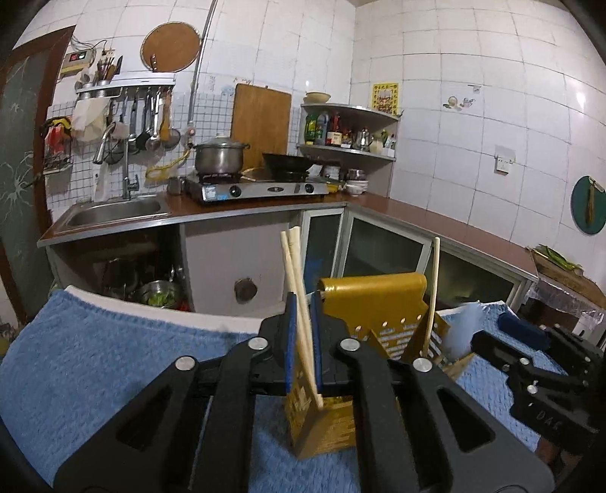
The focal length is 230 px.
### How far off is point (427, 91) from the worktop at (183, 206), in centimeters?
It comes to 173 cm.

### How much farther than point (424, 228) is point (319, 207) from the camera, in centimeters?
I'd say 21 cm.

### Say which is more distant from the camera: the worktop at (183, 206) or point (427, 91).
Point (427, 91) is further away.

### Quick check: how far is point (416, 159) from point (424, 228), in centimeters?
I'd say 76 cm.

### Give the 3D distance separating point (395, 302) and point (319, 207). Answer in centimeters.
Around 104 cm, point to point.

### point (251, 131) or point (395, 302) nearer to camera
point (395, 302)

### Let me check the distance from point (251, 131) to point (391, 117). Answer in centimeters.
Somewhere around 99 cm.

